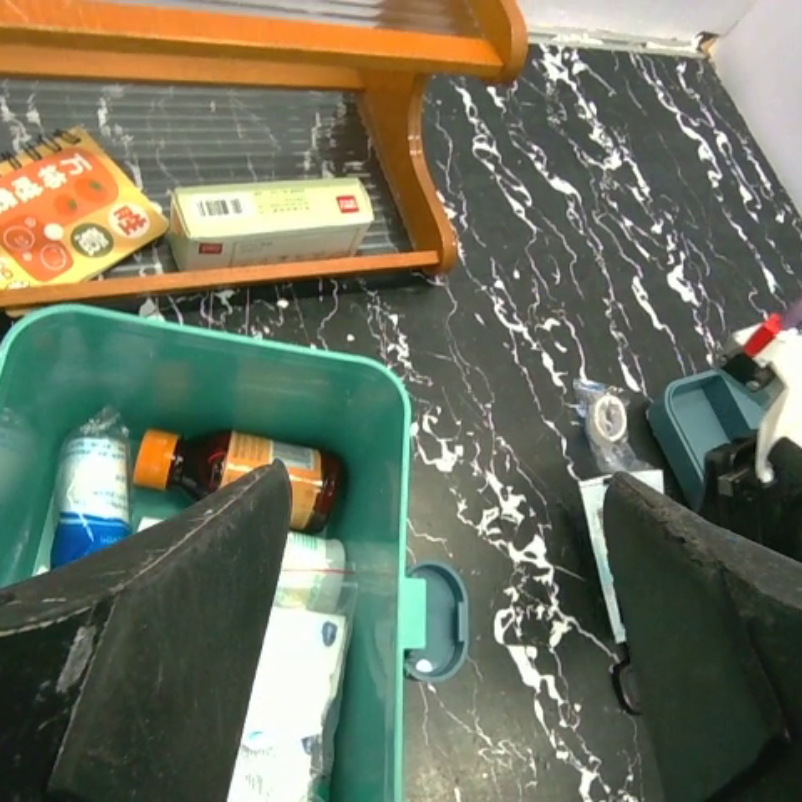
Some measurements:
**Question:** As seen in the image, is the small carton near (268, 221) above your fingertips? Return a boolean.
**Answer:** True.

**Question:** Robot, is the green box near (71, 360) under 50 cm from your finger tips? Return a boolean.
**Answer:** True

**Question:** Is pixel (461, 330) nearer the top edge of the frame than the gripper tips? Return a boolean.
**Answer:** True.

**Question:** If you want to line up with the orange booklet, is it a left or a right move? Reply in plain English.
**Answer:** Left, no doubt.

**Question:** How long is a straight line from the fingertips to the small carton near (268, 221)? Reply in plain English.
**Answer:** Roughly 27.9 cm.

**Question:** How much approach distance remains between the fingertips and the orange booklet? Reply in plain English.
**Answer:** 24.0 cm forward.

